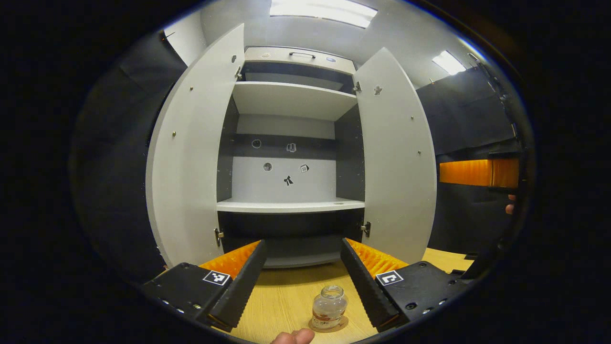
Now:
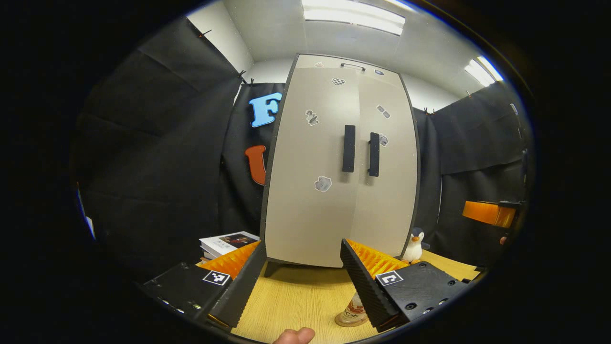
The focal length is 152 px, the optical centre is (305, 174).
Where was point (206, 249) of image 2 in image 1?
[167, 256]
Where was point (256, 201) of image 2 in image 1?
hidden
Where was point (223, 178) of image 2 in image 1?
hidden
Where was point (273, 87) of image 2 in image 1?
hidden
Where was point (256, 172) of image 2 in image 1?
hidden
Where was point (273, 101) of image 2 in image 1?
hidden
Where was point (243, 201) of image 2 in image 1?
hidden
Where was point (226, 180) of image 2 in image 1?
hidden
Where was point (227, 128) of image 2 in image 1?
hidden
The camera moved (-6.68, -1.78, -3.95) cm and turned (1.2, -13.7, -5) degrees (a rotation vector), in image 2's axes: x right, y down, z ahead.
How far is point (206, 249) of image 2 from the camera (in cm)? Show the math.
Same point in image 1: (167, 256)
Lens distortion: too large to triangulate
Depth by eye ≈ 39.9 cm
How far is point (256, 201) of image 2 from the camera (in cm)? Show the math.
Same point in image 1: hidden, so can't triangulate
Depth by eye ≈ 92.7 cm
